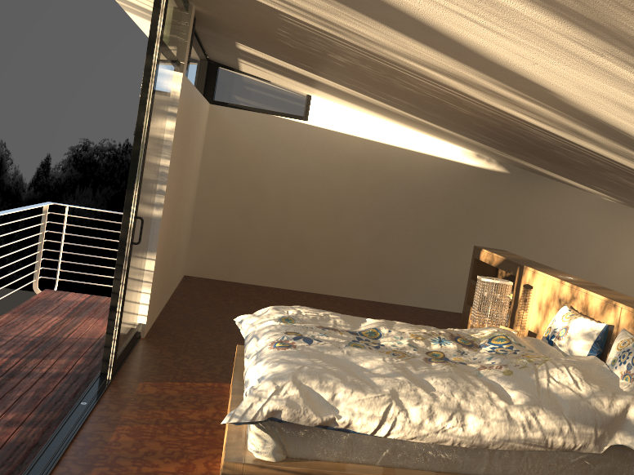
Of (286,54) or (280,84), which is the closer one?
(286,54)

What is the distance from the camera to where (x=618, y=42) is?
2876 millimetres

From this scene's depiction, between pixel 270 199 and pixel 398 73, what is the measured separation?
3495 mm

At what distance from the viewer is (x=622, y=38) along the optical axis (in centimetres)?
281

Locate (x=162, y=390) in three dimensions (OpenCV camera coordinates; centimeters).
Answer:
(-91, 91, 440)

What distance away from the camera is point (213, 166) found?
835 centimetres

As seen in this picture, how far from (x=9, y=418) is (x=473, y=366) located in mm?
2283

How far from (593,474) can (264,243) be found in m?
5.77

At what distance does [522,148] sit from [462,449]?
448 cm

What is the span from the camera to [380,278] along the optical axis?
28.3 ft

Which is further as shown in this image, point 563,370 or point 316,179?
point 316,179

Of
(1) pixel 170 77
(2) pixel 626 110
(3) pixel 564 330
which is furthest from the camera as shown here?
(1) pixel 170 77

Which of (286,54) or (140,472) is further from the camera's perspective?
(286,54)

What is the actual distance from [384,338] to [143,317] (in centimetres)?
222

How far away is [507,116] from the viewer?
5.41 m

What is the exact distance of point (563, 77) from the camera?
373cm

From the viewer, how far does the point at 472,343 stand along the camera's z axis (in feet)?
13.5

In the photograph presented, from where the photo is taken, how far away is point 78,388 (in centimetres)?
421

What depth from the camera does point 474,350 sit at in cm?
399

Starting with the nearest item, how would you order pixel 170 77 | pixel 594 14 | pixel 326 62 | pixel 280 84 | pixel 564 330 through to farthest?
pixel 594 14 < pixel 564 330 < pixel 170 77 < pixel 326 62 < pixel 280 84

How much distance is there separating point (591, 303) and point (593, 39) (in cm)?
196

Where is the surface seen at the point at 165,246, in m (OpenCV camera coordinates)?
(-1.22, 0.07, 5.98)

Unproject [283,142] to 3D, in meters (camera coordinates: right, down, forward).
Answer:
(-0.38, -1.10, 8.38)
